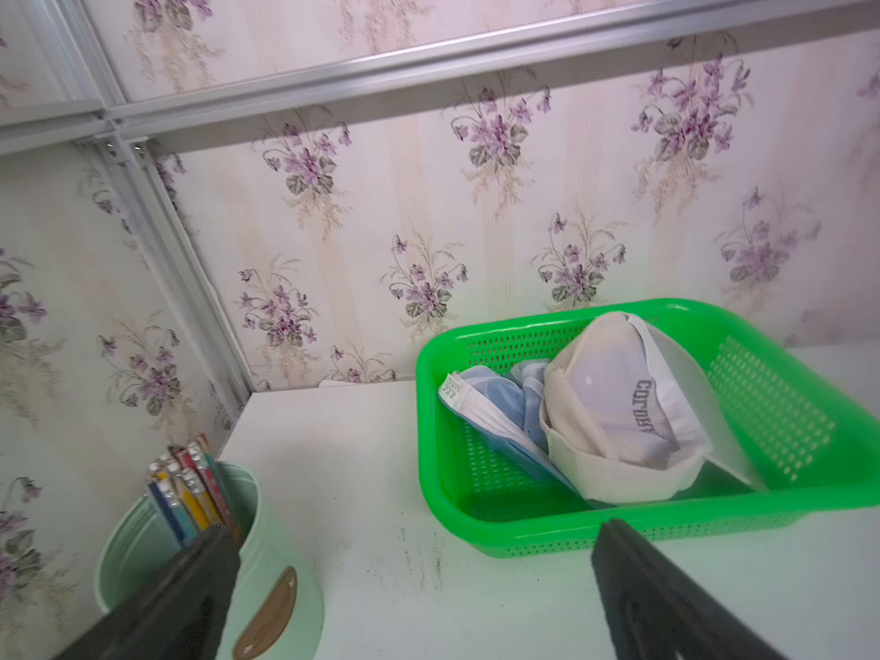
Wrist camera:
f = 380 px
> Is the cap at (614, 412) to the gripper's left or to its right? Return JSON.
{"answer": "right"}
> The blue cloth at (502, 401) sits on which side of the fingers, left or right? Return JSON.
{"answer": "right"}
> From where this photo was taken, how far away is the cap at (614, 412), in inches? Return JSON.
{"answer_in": 16.4}
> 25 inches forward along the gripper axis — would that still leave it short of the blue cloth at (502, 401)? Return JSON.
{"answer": false}
